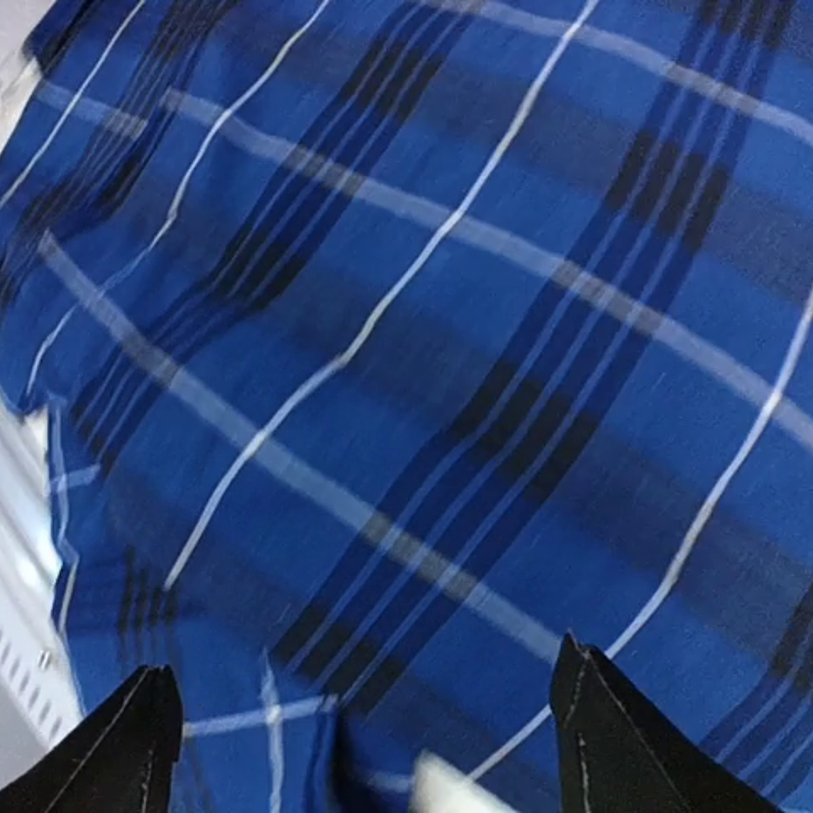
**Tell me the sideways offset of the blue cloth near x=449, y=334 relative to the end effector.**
3.3 cm right

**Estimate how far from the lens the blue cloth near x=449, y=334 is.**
approximately 19.0 cm

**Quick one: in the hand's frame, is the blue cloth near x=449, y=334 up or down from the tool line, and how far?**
2.4 cm up

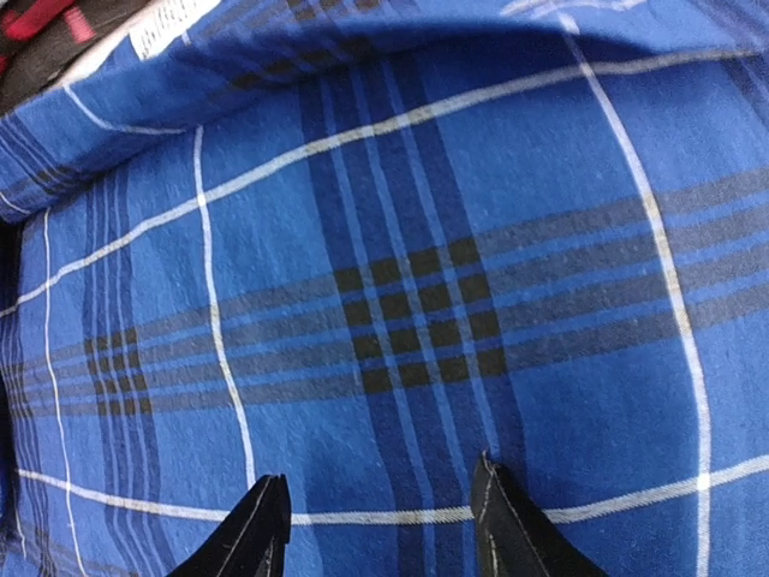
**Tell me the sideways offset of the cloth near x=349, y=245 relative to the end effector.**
0.8 cm left

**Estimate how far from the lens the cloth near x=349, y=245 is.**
approximately 11.3 cm

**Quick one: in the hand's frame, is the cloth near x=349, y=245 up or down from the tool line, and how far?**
4.8 cm up

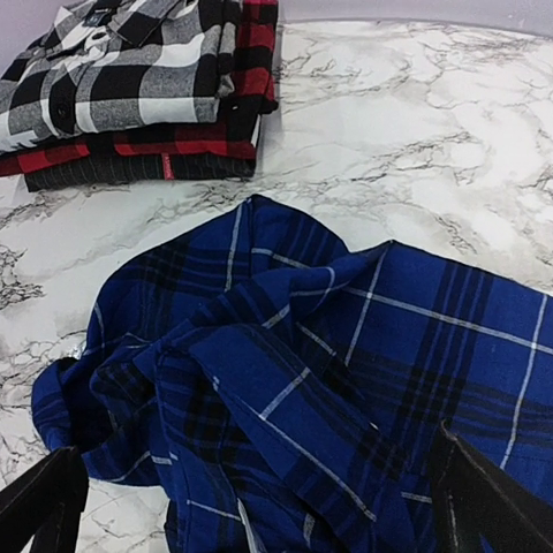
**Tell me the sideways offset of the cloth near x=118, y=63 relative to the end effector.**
9.4 cm left

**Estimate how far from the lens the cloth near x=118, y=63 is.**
approximately 25.7 cm

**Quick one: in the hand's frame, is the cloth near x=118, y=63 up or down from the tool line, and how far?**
11.5 cm up

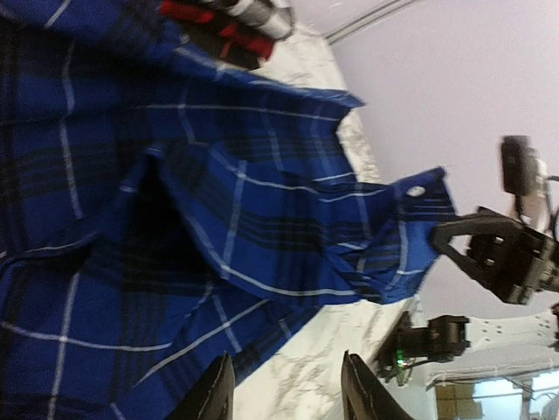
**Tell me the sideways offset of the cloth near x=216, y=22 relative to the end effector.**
7.6 cm left

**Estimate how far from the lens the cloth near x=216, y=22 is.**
approximately 26.6 cm

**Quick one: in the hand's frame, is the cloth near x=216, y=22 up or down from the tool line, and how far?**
16.6 cm up

